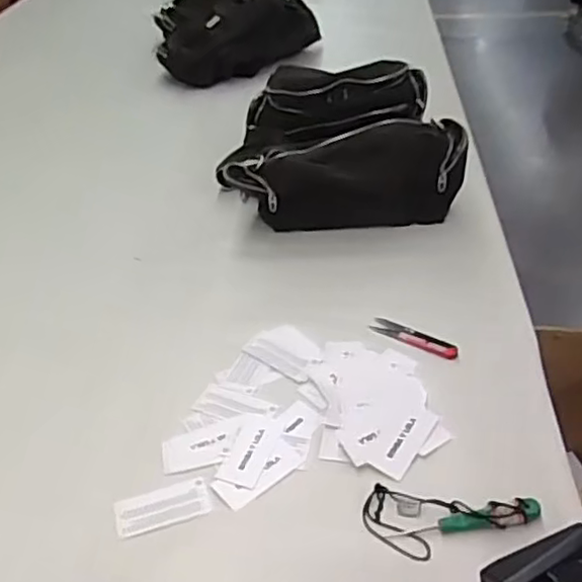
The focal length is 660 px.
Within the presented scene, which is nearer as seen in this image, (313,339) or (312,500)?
(312,500)

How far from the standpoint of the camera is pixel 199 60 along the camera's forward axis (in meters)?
1.49

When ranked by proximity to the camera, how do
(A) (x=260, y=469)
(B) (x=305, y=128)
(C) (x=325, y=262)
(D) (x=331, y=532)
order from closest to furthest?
(D) (x=331, y=532) → (A) (x=260, y=469) → (C) (x=325, y=262) → (B) (x=305, y=128)

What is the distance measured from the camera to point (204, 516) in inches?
22.91

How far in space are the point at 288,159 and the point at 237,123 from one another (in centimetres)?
72.1

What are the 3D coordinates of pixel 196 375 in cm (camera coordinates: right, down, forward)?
(-10.7, 9.5, 74.3)

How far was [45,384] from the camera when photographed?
2.422 feet

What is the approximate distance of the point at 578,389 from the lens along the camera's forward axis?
1.26 m

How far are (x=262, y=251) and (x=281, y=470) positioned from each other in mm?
368

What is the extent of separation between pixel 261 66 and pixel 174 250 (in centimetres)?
74.4

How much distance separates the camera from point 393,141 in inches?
34.24

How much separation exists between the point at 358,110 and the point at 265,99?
0.16 meters

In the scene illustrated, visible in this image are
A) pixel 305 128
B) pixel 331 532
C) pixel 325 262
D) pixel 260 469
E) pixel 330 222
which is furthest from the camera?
pixel 305 128

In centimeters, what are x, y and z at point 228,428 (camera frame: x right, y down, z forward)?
(-6.3, 13.9, 65.8)

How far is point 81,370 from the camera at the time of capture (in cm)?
74.2

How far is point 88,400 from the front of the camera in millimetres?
722

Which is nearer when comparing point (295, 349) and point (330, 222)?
point (295, 349)

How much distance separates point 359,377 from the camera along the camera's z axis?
702 millimetres

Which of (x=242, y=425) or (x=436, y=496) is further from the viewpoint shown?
(x=242, y=425)

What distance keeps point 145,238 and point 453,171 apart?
0.45 metres

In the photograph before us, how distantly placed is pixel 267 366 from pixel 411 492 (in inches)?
8.60

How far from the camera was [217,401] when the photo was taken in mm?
691

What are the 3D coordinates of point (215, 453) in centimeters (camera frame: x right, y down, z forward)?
(-7.4, 15.9, 63.5)
